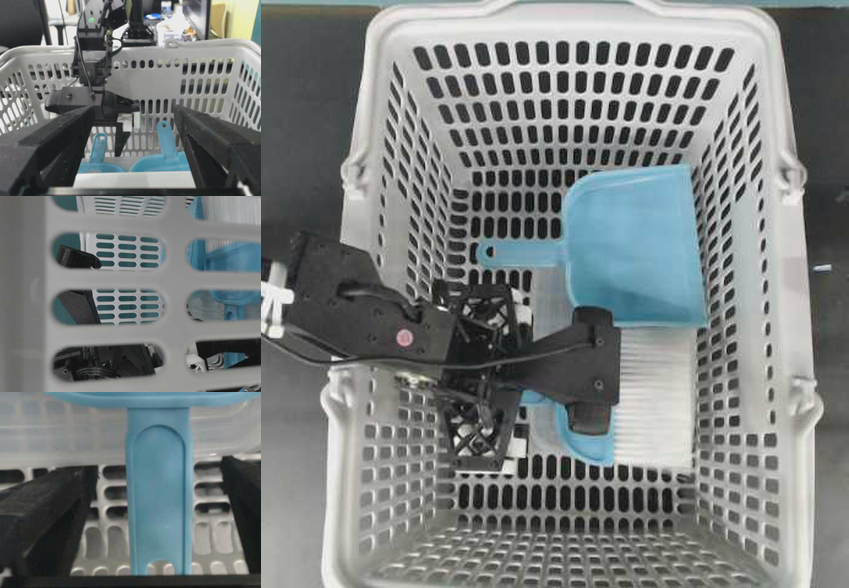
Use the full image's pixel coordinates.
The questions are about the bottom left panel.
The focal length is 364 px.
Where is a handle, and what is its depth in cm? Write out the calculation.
Pixel: (159, 509)
Endpoints: (127, 492), (192, 491)
Size in pixels = sqrt((192 - 127)^2 + (492 - 491)^2) = 65 px
True size ≈ 2.5 cm
Depth = focal length * true size / size in pixels = 364 * 2.5 / 65 = 14.0 cm
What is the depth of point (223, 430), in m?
0.144
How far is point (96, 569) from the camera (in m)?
0.232
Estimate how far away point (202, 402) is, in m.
0.130
